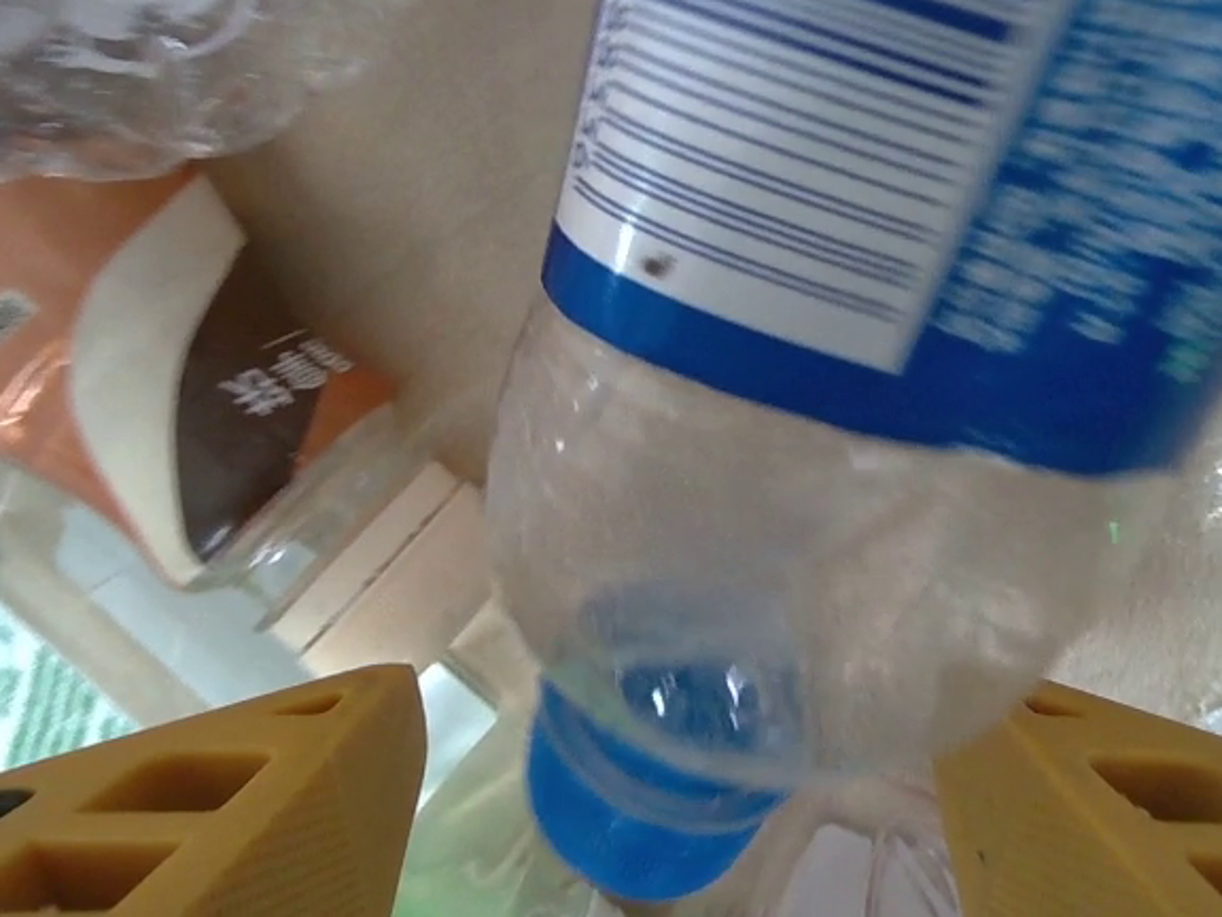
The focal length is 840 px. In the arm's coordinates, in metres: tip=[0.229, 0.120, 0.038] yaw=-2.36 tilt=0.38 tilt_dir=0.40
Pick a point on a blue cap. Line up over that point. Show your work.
Blue cap: pixel (648, 831)
Spot straight below the gripper: (679, 704)
Offset right in the picture ≈ 0.004 m
Offset up in the picture ≈ -0.002 m
Picture right, in the arm's axes = (cos(yaw), sin(yaw)) = (cos(-2.36), sin(-2.36)) = (-0.710, -0.704)
Picture up, in the arm's axes = (-sin(yaw), cos(yaw)) = (0.704, -0.710)
Move = offset right × picture right + offset up × picture up = 0.004 × (-0.710, -0.704) + (-0.002) × (0.704, -0.710) = (-0.004, -0.001) m
Goal = tip + move = (0.229, 0.120) + (-0.004, -0.001) = (0.225, 0.119) m
Distance to move = √((-0.004)² + (-0.001)²) = 0.004 m
Already lined up (within 0.02 m)? 0.004 < 0.02, so yes
